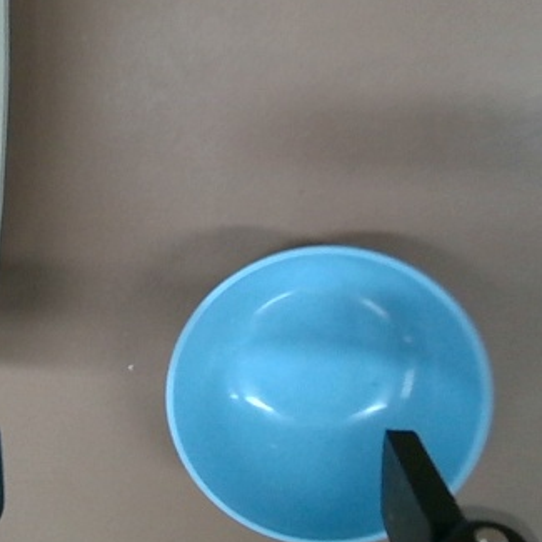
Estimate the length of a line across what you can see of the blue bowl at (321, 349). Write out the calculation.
Actual span ≈ 13.4 cm
Edge pixels: (195, 479), (459, 307)
Apparent span = √((459 - 195)² + (479 - 307)²) = 315 px
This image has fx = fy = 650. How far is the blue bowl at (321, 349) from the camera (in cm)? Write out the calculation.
Depth = focal length × actual span / apparent span = 650 × 13.4 / 315 = 27.7 cm
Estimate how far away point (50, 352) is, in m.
0.33
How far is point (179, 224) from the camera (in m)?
0.31
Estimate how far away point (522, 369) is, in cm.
31.6
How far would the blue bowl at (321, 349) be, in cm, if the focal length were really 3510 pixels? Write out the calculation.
Depth = focal length × actual span / apparent span = 3510 × 13.4 / 315 = 149.3 cm
